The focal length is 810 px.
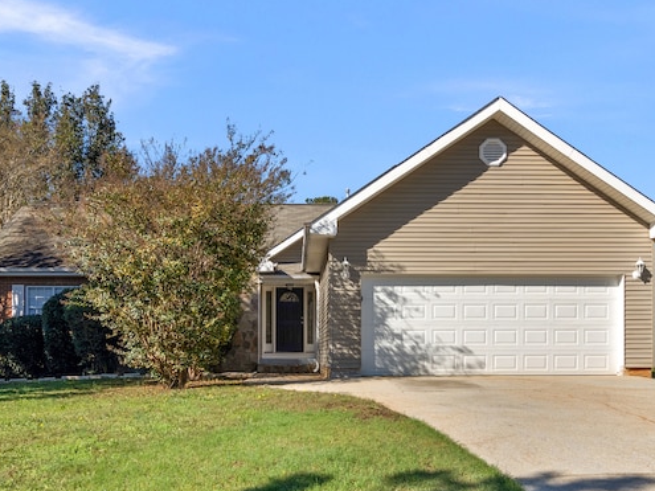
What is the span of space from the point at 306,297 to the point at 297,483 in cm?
1565

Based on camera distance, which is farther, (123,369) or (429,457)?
(123,369)

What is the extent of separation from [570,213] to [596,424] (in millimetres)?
7561

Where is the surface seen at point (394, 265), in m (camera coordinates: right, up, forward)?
(1.36, -0.40, 16.42)

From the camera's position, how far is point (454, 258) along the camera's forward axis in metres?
16.5

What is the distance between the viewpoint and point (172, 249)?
13.6m

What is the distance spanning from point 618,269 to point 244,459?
37.2 ft

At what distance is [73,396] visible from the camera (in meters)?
13.2

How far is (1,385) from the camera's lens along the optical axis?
615 inches

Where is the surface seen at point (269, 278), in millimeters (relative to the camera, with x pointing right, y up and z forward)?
(-1431, -812, 19878)

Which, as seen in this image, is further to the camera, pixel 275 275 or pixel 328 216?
pixel 275 275

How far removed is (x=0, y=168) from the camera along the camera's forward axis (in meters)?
26.6

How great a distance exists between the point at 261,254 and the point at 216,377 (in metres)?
3.03

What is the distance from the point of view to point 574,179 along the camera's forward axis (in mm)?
16826

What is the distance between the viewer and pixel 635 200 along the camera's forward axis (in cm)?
1642

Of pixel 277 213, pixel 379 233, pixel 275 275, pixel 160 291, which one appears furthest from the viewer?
pixel 277 213

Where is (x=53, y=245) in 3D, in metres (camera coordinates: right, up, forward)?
(-7.35, 0.00, 21.50)

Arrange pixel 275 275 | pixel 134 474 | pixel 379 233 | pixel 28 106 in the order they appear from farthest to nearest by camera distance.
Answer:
1. pixel 28 106
2. pixel 275 275
3. pixel 379 233
4. pixel 134 474

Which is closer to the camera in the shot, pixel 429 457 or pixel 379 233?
pixel 429 457

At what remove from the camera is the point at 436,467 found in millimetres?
7462

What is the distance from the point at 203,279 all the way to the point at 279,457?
20.9ft

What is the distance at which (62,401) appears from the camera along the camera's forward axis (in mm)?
12454

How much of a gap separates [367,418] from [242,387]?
15.8ft
